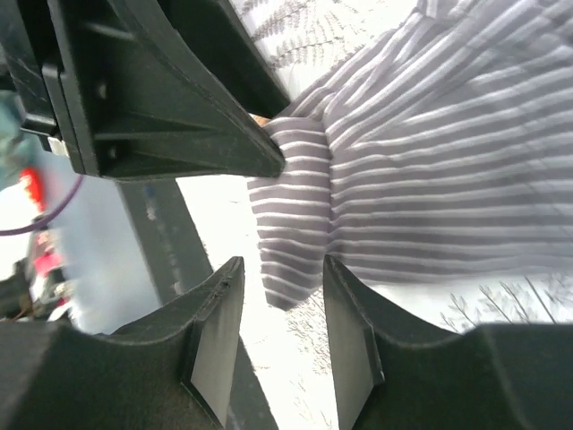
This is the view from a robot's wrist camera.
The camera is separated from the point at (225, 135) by 5.7 in.
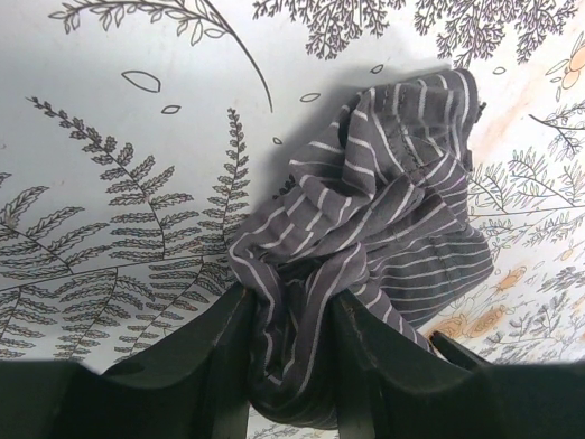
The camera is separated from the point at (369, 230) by 5.2 in.
